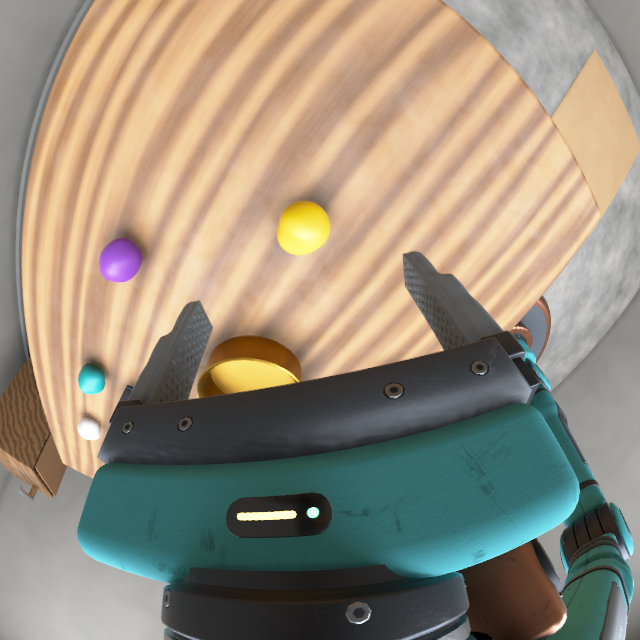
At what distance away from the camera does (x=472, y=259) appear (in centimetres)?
30.3

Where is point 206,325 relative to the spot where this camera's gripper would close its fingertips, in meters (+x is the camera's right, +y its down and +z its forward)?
(-0.053, 0.018, 0.001)

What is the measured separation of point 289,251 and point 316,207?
47mm

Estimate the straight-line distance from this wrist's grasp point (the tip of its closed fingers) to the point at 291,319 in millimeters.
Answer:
185

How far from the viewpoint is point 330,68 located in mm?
186

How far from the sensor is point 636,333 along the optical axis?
51.35 inches

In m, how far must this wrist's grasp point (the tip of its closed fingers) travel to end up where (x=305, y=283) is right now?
0.16

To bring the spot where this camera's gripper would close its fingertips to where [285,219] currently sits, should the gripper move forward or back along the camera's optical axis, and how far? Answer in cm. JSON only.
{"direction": "forward", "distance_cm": 8.1}

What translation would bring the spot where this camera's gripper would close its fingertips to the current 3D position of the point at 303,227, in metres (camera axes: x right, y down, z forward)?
(-0.004, -0.061, 0.077)

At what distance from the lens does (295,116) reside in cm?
21.1

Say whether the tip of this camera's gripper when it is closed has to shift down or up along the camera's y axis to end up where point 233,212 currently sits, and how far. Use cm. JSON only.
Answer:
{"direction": "up", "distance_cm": 8.9}

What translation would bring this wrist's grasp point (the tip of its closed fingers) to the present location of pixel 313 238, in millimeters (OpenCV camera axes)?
(5, -53, 84)

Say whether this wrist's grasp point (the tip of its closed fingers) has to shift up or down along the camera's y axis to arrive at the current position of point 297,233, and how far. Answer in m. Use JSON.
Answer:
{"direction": "up", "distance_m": 0.056}

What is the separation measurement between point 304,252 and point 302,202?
0.04m

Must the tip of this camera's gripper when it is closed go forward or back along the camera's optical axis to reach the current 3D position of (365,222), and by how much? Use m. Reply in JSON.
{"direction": "forward", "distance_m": 0.123}

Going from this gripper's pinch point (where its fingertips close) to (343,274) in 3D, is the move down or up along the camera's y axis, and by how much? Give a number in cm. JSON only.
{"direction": "up", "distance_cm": 3.4}

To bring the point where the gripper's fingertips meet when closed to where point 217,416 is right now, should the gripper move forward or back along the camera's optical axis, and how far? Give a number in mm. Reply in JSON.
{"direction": "back", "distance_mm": 88}

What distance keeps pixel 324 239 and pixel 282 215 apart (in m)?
0.04

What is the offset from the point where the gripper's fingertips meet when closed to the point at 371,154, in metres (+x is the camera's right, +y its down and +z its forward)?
(0.058, -0.139, 0.084)

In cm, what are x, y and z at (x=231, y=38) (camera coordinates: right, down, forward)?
(-7.8, -24.9, 15.9)
